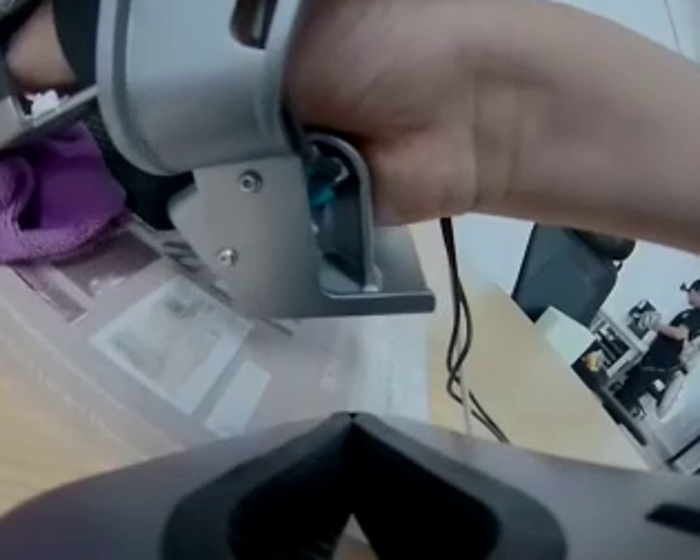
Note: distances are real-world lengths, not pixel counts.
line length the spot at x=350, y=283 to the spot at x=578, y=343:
1.090 m
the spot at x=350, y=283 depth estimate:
0.113 m
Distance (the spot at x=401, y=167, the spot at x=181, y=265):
0.106 m
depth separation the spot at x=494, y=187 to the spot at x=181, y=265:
0.041 m
